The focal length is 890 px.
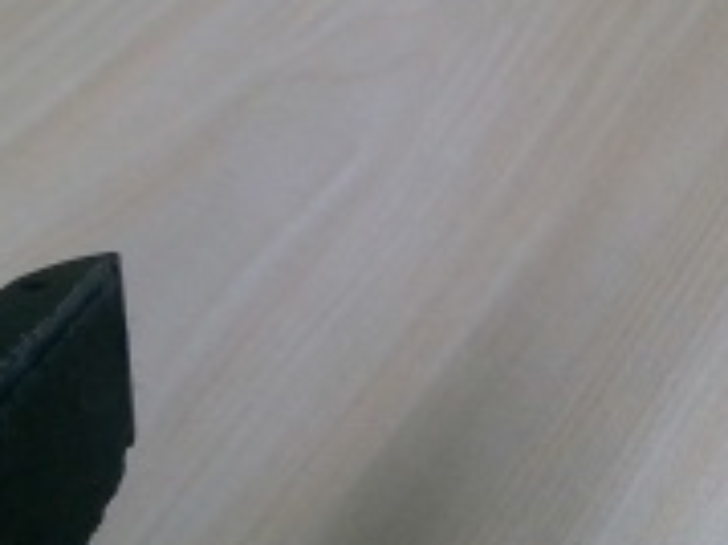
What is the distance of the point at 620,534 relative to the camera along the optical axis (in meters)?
0.17

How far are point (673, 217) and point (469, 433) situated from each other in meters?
0.07

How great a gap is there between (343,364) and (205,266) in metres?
0.04

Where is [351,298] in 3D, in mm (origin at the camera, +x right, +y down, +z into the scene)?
(-2, 5, 186)

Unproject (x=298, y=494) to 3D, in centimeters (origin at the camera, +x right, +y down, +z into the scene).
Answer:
(-1.2, 4.2, 16.9)

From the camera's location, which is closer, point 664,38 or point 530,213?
point 530,213

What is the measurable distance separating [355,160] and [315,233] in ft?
0.07

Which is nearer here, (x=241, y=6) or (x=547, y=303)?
(x=547, y=303)

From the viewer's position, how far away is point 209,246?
189mm

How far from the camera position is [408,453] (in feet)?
0.57

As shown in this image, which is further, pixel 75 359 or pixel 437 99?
pixel 437 99

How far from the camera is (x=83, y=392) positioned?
0.09 metres

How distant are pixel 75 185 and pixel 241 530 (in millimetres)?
83

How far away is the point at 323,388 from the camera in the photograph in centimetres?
17.8

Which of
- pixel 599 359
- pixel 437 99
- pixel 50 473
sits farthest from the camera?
pixel 437 99

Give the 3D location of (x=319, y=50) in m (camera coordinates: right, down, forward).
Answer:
(-0.011, -0.054, 0.212)

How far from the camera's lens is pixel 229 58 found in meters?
0.21

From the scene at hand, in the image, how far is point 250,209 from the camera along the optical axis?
0.19 m

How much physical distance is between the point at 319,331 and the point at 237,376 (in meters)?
0.02

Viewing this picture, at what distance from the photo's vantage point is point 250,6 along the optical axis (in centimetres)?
21.7

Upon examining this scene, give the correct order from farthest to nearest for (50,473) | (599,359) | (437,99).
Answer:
(437,99) > (599,359) > (50,473)

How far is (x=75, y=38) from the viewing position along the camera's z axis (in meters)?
0.21

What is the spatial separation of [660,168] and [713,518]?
0.08m
